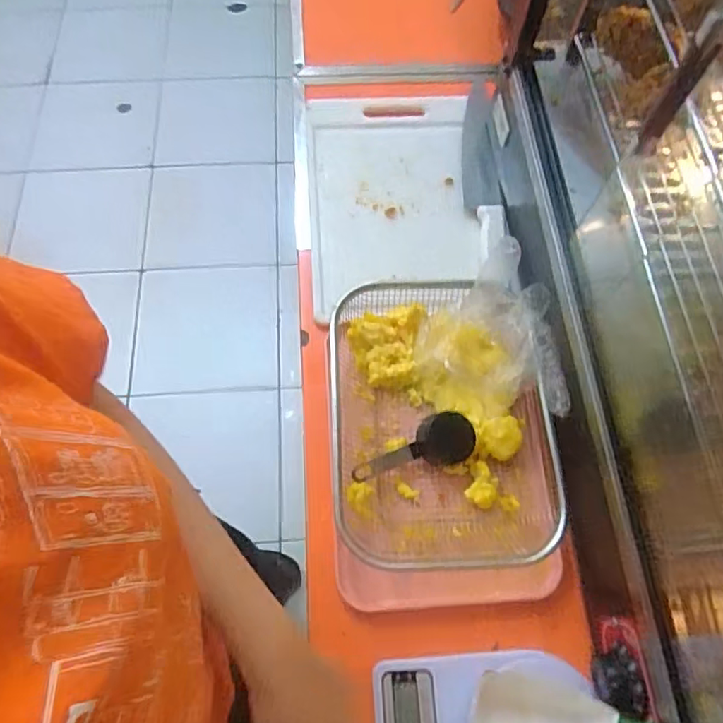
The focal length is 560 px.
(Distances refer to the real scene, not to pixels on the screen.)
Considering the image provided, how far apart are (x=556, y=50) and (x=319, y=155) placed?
0.319 metres

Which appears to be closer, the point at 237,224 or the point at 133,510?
the point at 133,510

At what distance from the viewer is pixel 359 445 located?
1.958 ft

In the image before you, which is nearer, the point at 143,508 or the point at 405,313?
the point at 143,508

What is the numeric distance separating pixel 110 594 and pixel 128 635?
1.9cm

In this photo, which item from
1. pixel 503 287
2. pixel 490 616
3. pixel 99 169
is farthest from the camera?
pixel 99 169

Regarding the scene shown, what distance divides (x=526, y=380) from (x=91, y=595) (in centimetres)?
44.4

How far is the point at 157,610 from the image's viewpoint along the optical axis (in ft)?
0.806

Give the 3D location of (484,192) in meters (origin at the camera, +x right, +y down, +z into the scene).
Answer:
(0.157, -0.217, 0.721)

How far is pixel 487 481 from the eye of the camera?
566mm

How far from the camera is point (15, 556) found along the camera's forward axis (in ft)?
0.676

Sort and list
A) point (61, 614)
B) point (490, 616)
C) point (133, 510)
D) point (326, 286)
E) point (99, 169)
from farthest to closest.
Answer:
point (99, 169) → point (326, 286) → point (490, 616) → point (133, 510) → point (61, 614)

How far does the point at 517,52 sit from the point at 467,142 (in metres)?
0.133

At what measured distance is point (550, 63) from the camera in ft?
2.215

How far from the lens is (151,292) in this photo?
5.757ft

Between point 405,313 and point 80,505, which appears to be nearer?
point 80,505

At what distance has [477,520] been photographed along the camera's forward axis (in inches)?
22.15

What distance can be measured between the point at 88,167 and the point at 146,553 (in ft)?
6.323

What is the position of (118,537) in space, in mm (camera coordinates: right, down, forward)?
(-103, 75, 239)

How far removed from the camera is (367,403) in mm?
613

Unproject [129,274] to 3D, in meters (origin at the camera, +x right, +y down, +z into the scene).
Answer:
(-0.683, -0.257, 1.657)

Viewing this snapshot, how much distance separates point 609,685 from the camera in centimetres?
44.6

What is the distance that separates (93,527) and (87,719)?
6.8 centimetres
